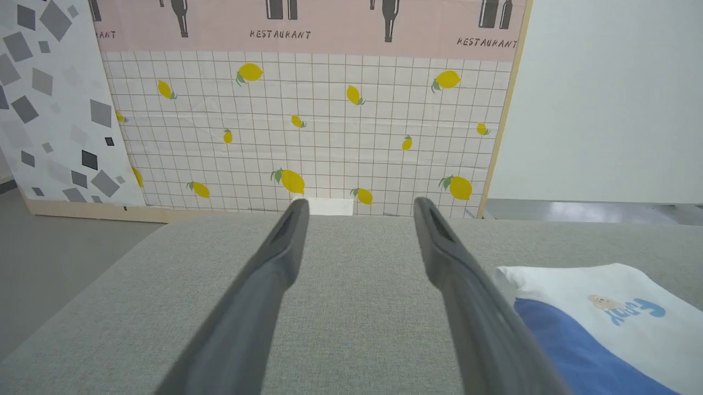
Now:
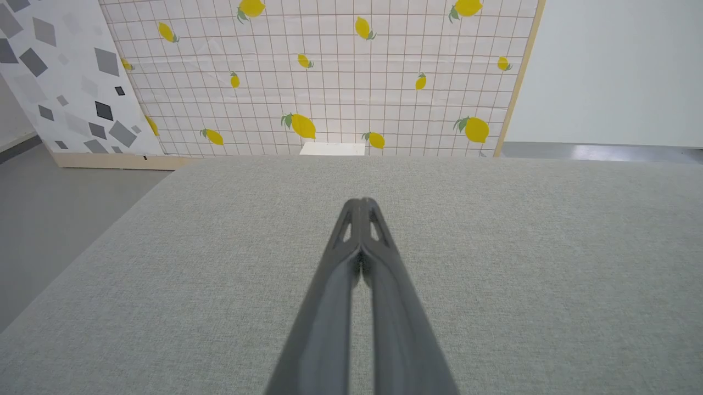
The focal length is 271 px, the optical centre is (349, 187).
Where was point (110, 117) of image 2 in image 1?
[94, 166]
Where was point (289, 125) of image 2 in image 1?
[278, 180]
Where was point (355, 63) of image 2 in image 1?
[345, 125]
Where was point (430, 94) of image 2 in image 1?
[416, 154]
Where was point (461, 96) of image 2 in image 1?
[445, 157]
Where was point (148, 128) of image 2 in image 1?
[133, 178]
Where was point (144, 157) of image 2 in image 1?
[124, 207]
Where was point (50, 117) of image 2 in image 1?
[32, 163]
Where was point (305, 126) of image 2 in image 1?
[294, 181]
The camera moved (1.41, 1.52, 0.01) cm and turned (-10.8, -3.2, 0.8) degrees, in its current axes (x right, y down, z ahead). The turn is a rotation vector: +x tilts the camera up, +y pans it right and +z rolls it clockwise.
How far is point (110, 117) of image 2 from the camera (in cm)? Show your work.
Match in image 1: (94, 166)
Lens distortion: too large to triangulate
Estimated depth ≈ 101.8 cm
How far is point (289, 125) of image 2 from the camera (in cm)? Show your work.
Match in image 1: (278, 180)
Lens distortion: small
Without the rotation = (278, 180) rotated by (10.8, 3.2, -0.8) degrees = (292, 129)
Shift in y = 129 − 125 = 4 px, too small to triangulate
Estimated depth ≈ 98.1 cm
